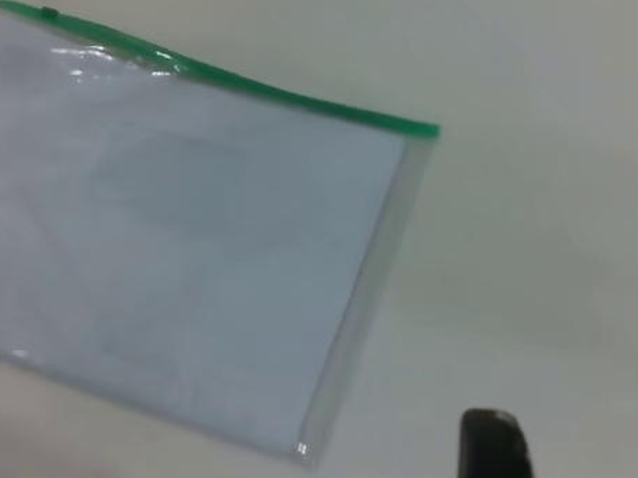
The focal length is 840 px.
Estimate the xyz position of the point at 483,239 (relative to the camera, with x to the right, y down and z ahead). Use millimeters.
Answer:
(102, 0, 521)

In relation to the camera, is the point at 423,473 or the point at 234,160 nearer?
the point at 423,473

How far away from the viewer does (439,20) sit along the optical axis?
603mm

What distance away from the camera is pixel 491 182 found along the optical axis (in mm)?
540

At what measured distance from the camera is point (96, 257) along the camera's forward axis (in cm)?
52.9

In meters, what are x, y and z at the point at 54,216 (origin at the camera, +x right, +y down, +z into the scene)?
(-0.168, -0.015, 0.545)

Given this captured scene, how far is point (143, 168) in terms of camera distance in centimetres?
55.8

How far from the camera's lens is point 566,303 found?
0.499 m

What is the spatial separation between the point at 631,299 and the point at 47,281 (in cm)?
35.1

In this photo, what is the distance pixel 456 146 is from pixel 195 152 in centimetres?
17.2

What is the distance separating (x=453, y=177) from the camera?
54.3 centimetres

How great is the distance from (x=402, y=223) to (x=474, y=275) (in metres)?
0.056

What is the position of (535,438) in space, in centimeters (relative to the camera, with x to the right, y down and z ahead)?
(11.9, 11.0, 46.5)

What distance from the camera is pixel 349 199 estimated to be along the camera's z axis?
539 millimetres

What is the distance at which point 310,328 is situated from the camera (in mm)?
500

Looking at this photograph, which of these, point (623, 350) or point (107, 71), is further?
point (107, 71)

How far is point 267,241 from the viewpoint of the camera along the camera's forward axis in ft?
1.733

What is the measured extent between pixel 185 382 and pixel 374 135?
0.665 feet

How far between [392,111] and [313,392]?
201 millimetres

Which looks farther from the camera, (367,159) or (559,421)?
(367,159)
